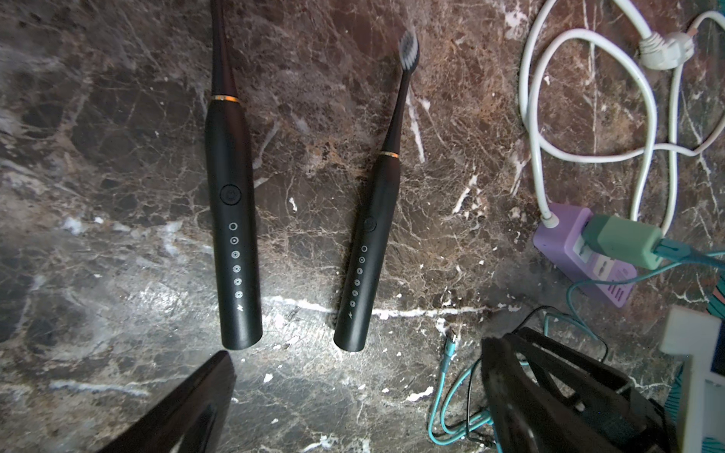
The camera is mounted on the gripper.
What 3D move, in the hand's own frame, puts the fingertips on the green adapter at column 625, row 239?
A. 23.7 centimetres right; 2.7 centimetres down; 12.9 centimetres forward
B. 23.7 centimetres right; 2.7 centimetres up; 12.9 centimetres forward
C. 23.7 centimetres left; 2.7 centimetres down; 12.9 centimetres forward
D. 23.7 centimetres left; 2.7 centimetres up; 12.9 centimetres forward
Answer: A
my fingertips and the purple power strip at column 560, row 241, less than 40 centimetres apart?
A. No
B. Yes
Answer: B
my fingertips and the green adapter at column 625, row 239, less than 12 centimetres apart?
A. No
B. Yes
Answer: A
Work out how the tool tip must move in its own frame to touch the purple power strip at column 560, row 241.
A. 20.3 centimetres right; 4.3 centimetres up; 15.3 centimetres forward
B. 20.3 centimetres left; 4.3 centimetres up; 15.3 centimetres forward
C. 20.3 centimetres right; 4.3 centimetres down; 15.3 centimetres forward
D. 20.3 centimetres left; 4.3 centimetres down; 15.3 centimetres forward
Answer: C
